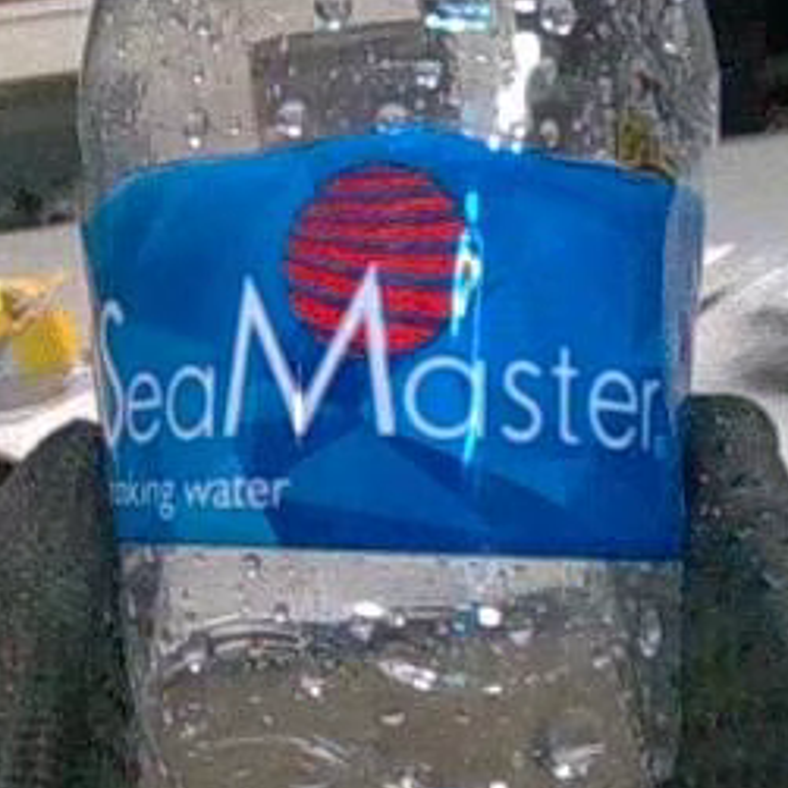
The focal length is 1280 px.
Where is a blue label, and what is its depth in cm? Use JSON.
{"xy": [406, 340], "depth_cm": 7.8}
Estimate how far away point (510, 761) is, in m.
0.080
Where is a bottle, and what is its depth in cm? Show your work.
Location: (400, 73)
Endpoints: (102, 386), (685, 386)
Size in pixels = 685 − 102 = 583 px
Physical size ≈ 4.0 cm
Depth = focal length × physical size / size in pixels = 1280 × 4.0 / 583 = 8.8 cm
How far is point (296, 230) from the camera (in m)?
0.080
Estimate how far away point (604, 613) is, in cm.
8.0
